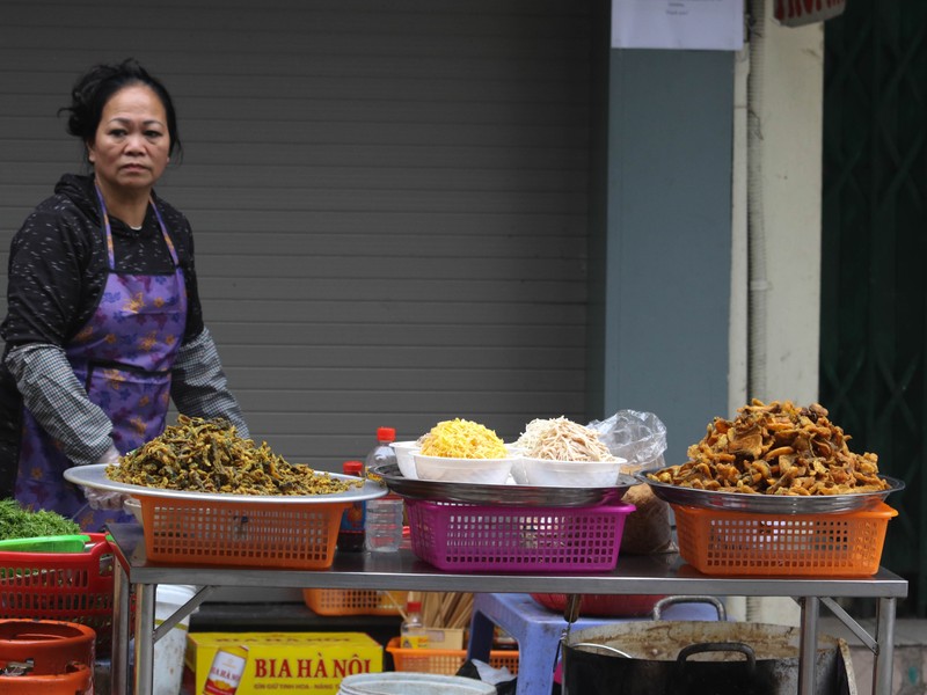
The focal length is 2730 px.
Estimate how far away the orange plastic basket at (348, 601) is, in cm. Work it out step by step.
Opposite edges: (304, 602), (406, 602)
Physical size ≈ 36.4 cm
Size in pixels = 406 − 304 = 102 px
Distance from the camera = focal length × physical size / size in pixels = 2730 × 36.4 / 102 = 974.2 cm
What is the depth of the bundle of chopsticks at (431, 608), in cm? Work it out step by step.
Opposite edges: (389, 604), (472, 605)
Physical size ≈ 29.3 cm
Size in pixels = √((472 − 389)² + (605 − 604)²) = 83 px
Distance from the camera = focal length × physical size / size in pixels = 2730 × 29.3 / 83 = 963.7 cm
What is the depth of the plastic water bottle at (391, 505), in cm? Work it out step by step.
Opposite edges: (383, 426), (383, 553)
Physical size ≈ 29.0 cm
Size in pixels = 553 − 426 = 127 px
Distance from the camera = focal length × physical size / size in pixels = 2730 × 29.0 / 127 = 623.4 cm
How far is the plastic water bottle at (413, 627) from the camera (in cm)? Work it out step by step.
Opposite edges: (413, 600), (413, 648)
Physical size ≈ 16.5 cm
Size in pixels = 648 − 600 = 48 px
Distance from the camera = focal length × physical size / size in pixels = 2730 × 16.5 / 48 = 938.4 cm
